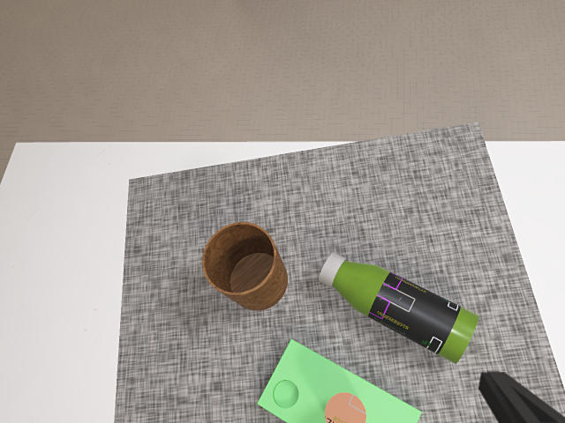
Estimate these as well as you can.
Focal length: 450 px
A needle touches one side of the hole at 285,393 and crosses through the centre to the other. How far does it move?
Approx. 0.02 meters.

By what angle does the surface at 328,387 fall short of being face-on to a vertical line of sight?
Approx. 0°.

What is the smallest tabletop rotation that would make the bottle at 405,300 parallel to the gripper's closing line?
Approx. 31°.

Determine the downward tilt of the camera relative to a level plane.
Approx. 64°.

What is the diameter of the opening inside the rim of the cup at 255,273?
Approx. 0.06 meters.

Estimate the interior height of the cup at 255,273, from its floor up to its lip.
Approx. 0.07 meters.

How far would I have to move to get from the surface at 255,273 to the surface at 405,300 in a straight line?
Approx. 0.15 meters.

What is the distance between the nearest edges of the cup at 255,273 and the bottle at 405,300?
Approx. 0.03 meters.

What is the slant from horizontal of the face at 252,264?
Approx. 0°.

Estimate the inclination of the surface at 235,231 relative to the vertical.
Approx. 2°.

